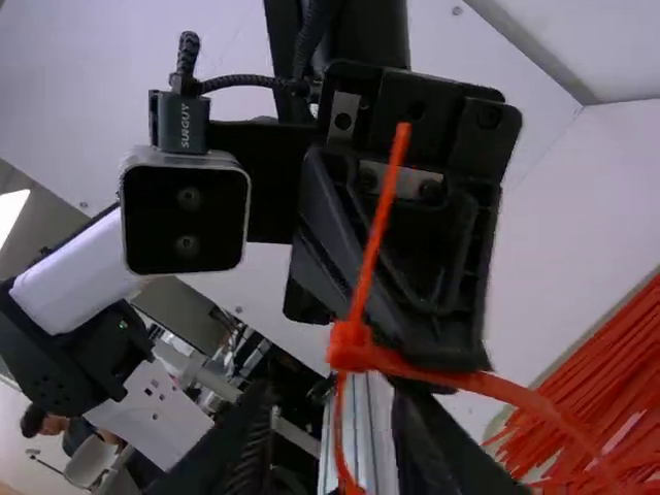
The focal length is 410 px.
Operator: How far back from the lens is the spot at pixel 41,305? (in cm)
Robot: 30.9
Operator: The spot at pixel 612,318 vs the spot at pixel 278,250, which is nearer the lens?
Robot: spot at pixel 612,318
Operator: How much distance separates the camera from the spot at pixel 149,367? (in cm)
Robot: 38.2
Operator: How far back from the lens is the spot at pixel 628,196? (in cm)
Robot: 51.4
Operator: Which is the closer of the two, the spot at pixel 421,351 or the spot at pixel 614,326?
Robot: spot at pixel 421,351
